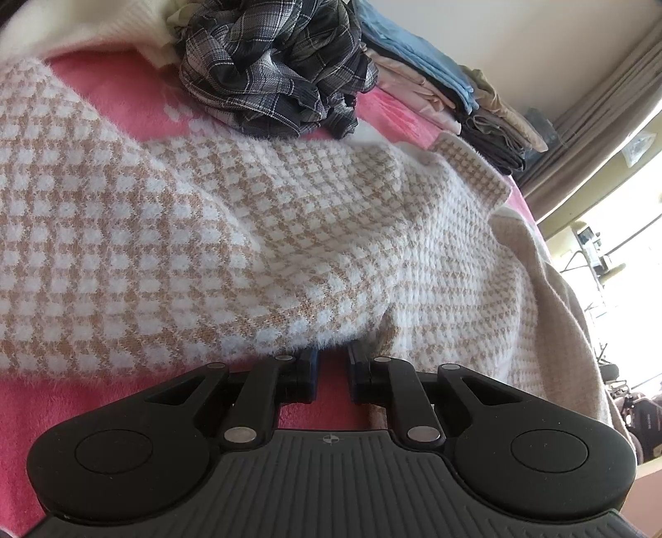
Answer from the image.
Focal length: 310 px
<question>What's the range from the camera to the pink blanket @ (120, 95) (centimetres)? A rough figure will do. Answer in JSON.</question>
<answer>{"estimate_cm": 15}</answer>
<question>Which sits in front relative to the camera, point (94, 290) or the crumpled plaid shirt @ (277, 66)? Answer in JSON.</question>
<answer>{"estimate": "point (94, 290)"}</answer>
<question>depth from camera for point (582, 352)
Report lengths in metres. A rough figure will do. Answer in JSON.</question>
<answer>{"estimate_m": 0.28}</answer>
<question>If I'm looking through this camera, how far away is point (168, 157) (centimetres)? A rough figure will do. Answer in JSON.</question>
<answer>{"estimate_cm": 14}</answer>
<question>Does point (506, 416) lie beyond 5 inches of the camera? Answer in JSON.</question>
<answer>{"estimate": false}</answer>
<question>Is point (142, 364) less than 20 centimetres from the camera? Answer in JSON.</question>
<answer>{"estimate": true}</answer>
